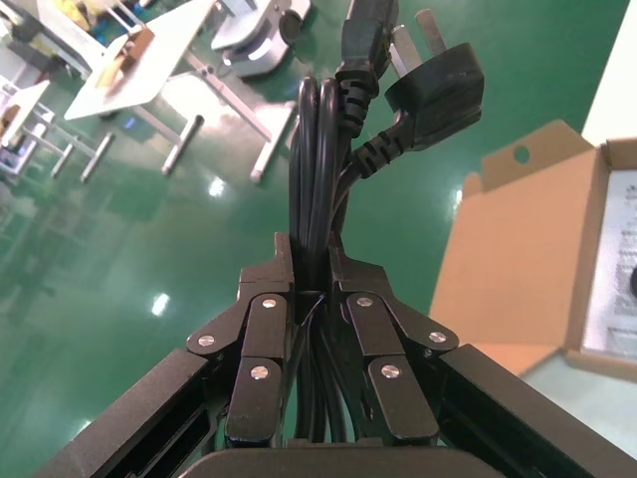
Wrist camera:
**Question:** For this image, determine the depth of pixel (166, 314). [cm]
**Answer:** roughly 204 cm

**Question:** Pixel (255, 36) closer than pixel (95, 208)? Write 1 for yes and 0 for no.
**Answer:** 1

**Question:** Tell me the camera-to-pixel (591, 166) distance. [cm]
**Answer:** roughly 49 cm

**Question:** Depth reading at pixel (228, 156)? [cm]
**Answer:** roughly 236 cm

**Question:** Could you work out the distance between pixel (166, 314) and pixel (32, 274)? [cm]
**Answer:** roughly 156 cm

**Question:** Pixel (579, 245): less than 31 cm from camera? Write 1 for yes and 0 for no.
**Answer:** 0

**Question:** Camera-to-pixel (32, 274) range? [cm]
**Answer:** roughly 289 cm

